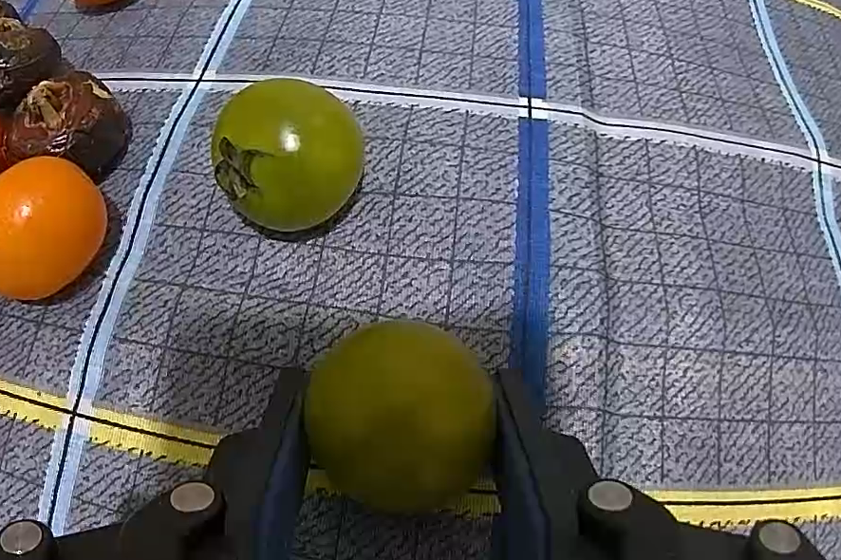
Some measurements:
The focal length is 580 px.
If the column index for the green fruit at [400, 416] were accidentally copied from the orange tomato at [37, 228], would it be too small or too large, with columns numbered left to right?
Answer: too small
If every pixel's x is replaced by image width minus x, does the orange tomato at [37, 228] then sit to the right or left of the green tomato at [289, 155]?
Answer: right
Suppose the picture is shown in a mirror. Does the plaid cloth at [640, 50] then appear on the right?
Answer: no
